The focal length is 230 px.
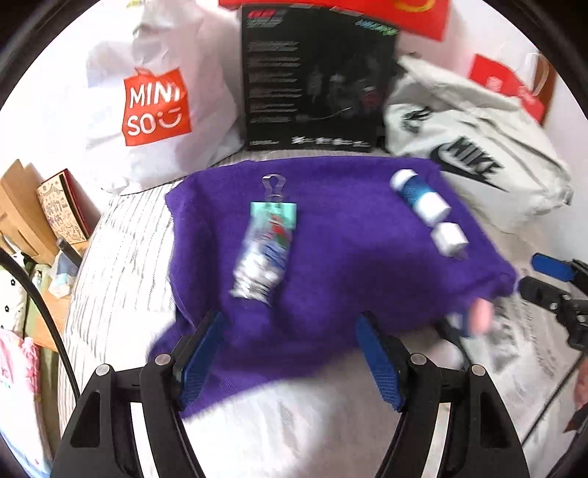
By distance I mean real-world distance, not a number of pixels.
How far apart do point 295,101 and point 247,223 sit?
0.624 feet

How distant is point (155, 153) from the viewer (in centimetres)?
21.7

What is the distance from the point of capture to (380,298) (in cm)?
18.7

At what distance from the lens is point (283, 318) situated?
17.5 centimetres

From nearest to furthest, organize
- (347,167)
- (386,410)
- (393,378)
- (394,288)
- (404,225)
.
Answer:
(393,378) → (386,410) → (394,288) → (404,225) → (347,167)

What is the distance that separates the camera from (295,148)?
329 millimetres

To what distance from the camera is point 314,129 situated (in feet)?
0.990

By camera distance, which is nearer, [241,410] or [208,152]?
[241,410]

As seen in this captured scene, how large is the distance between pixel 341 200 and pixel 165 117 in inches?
8.79

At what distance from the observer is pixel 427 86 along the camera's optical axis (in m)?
0.203

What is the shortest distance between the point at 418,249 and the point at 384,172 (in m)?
0.117

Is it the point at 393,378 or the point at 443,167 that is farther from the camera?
the point at 443,167

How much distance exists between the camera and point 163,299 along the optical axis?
0.184 metres

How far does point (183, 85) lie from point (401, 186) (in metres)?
0.274

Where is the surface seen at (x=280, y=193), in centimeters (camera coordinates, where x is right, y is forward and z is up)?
(-1.2, 25.5, 7.1)

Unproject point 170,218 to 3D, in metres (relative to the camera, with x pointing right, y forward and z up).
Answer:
(-0.145, 0.241, 0.043)

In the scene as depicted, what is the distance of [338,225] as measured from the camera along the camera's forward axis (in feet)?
0.762
